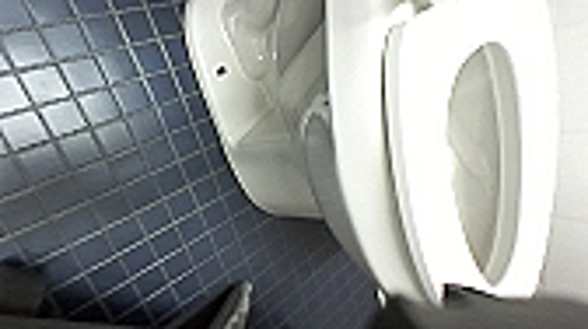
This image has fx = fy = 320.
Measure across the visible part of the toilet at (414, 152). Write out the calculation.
Physical size ≈ 53.2 cm
Edge pixels: (225, 152), (554, 152)
Apparent size = 554 − 225 = 329 px
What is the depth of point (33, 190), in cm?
46.0
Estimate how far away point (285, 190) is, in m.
0.594
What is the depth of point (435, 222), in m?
0.287
